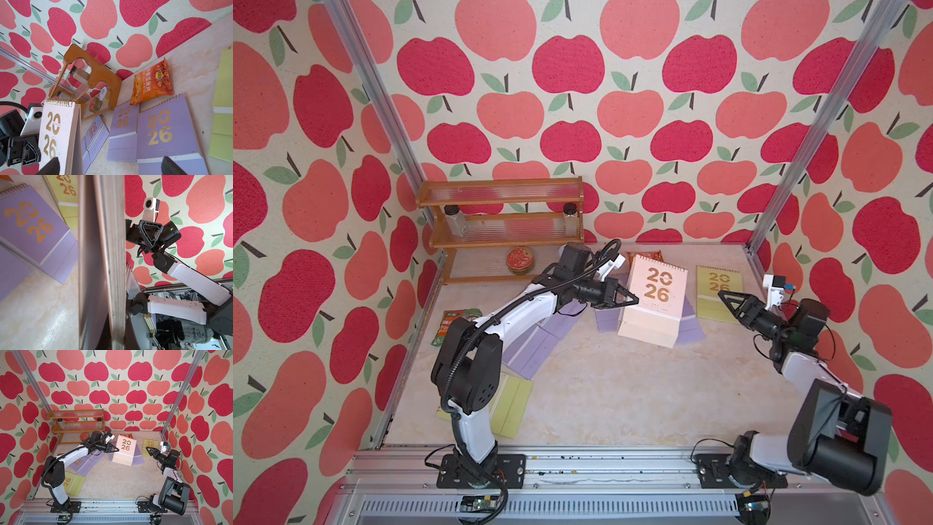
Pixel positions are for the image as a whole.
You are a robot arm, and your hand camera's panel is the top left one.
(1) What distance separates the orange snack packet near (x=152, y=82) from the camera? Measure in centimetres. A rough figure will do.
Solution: 35 centimetres.
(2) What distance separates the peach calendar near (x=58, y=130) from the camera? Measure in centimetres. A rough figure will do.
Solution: 20 centimetres.
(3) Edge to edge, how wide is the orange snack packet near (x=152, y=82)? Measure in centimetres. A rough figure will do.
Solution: 13 centimetres.
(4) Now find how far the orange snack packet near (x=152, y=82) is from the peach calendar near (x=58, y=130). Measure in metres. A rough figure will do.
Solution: 0.29 metres.
